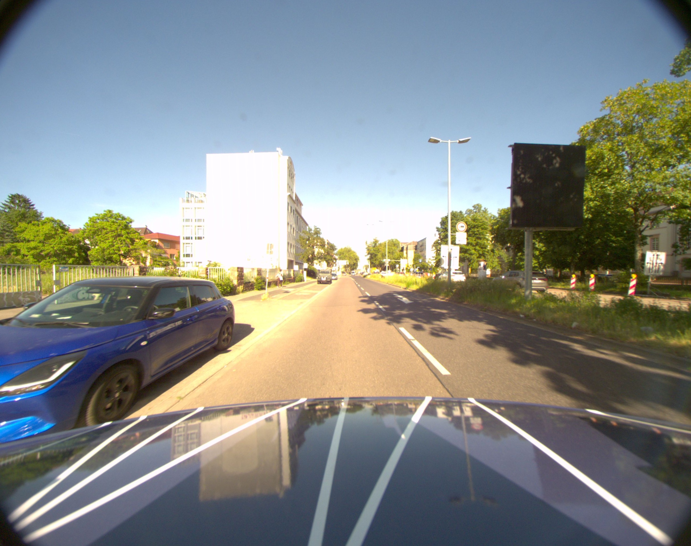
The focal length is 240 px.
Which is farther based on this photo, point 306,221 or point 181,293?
point 306,221

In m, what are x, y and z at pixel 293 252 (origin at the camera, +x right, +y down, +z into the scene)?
(-10.49, -4.57, 47.32)

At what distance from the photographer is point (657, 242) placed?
44.1 m

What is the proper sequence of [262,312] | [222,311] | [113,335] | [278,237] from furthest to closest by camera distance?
1. [278,237]
2. [262,312]
3. [222,311]
4. [113,335]

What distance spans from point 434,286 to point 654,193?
1684 centimetres

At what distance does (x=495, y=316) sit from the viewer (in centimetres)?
805

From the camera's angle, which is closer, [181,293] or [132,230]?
[181,293]

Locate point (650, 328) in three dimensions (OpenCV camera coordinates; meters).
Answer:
(6.21, 1.07, 4.97)

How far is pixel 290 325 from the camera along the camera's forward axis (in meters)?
7.84

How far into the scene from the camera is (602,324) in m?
5.61

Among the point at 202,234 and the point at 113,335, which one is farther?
the point at 202,234

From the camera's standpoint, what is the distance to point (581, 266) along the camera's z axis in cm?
2985

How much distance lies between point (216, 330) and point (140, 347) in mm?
1662

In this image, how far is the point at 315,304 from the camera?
13.1m

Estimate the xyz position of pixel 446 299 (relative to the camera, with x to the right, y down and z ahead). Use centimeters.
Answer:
(506, 121, 1230)

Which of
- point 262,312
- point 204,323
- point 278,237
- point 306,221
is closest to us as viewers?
point 204,323

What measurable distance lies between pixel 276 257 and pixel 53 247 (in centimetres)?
4394

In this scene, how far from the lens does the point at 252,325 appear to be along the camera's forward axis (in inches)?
302

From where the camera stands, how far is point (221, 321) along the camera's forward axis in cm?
477

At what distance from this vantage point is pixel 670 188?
15.0 m

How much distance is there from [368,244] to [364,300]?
155 ft

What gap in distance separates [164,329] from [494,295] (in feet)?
35.9

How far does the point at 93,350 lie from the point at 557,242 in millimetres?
33255
